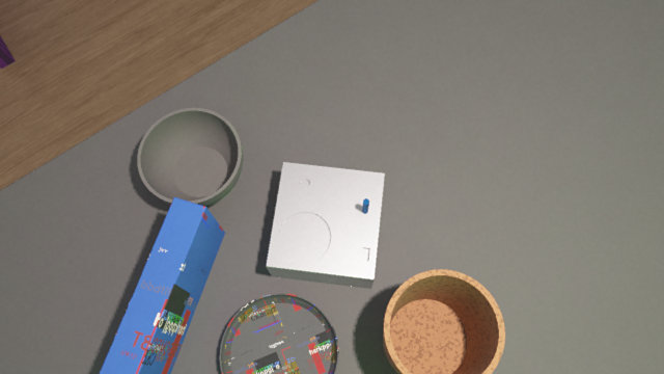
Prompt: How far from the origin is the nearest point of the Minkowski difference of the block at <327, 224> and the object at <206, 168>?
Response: Approx. 41 millimeters.

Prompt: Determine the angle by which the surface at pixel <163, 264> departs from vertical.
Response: Approx. 90°.

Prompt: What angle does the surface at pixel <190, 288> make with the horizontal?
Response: Approx. 90°.

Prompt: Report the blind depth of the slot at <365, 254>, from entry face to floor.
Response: Approx. 6 millimeters.

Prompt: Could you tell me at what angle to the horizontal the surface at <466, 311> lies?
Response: Approx. 87°.

